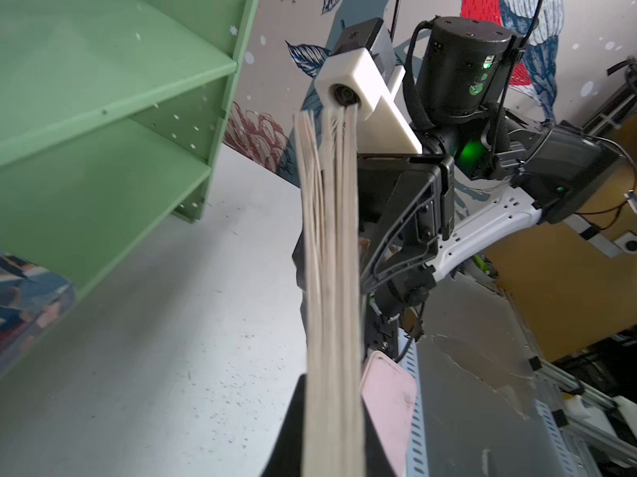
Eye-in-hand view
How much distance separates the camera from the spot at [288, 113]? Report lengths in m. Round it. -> Around 0.68 meters.
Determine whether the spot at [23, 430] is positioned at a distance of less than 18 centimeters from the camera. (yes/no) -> no
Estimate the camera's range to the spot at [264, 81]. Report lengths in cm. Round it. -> Maybe 65 centimeters.
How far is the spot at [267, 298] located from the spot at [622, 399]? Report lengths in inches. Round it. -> It comes to 39 inches.
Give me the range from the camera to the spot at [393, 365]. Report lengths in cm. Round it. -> It's roughly 45 centimeters from the lens.
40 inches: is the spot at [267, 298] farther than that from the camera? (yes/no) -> no
